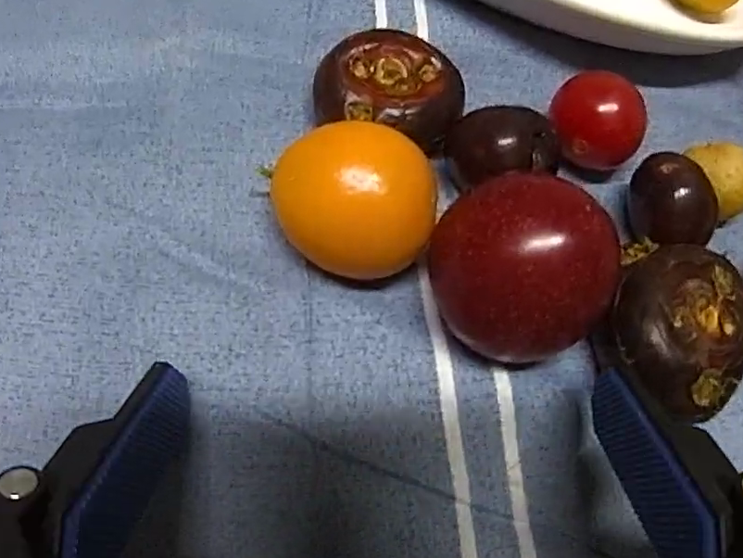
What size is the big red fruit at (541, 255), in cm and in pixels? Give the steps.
Actual span ≈ 4.1 cm
Endpoints: (441, 316), (608, 215)
Span in the image = √((608 − 441)² + (316 − 215)²) = 195 px
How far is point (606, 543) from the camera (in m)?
0.107
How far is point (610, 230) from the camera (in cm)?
11.6
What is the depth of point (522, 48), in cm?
18.9
